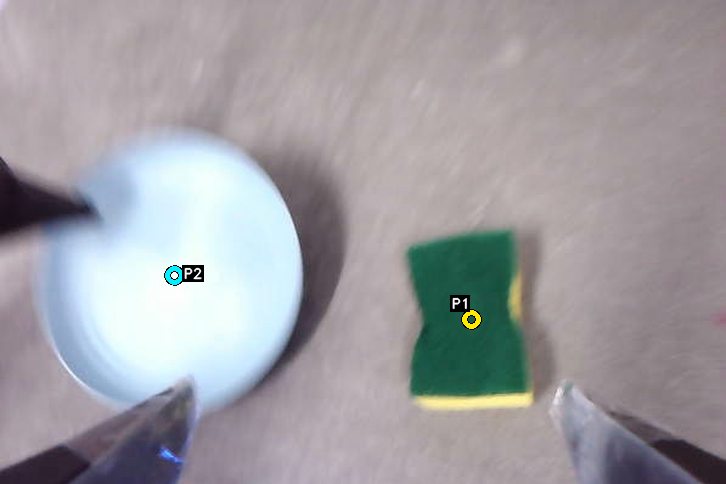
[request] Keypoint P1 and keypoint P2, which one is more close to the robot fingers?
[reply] That would be keypoint P1.
